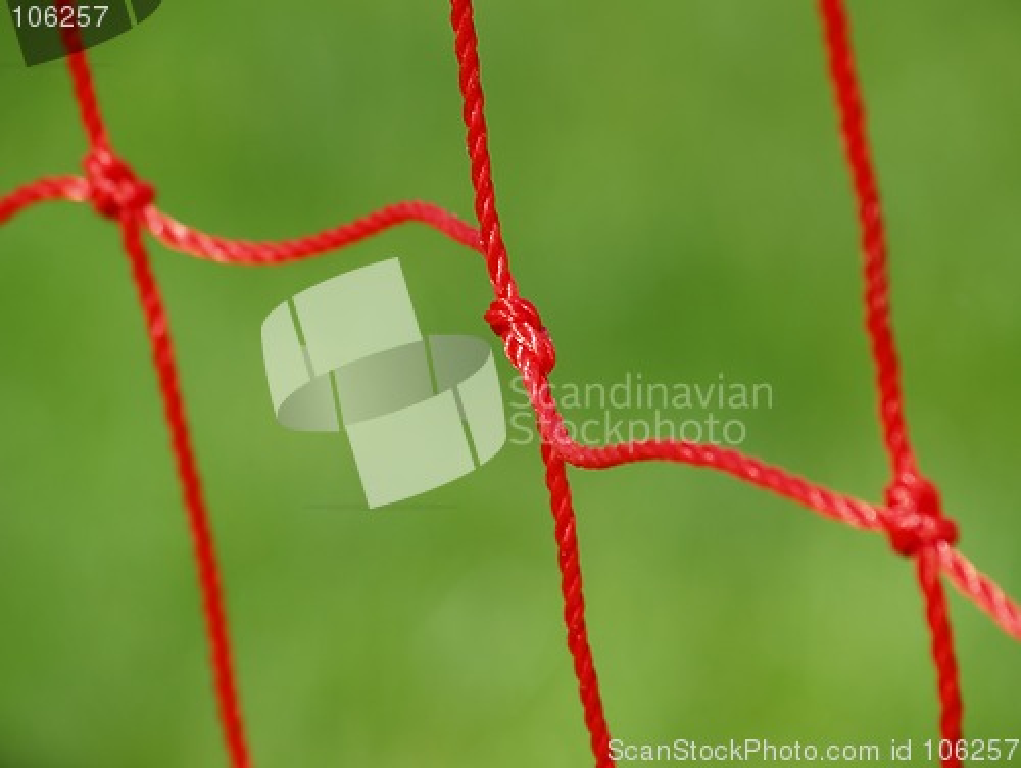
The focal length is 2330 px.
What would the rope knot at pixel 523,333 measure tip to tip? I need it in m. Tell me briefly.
Estimated 0.011 m.
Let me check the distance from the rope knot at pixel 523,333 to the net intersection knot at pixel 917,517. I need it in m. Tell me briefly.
Straight line: 0.057 m.
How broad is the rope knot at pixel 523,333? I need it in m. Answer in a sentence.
My estimate is 0.006 m.
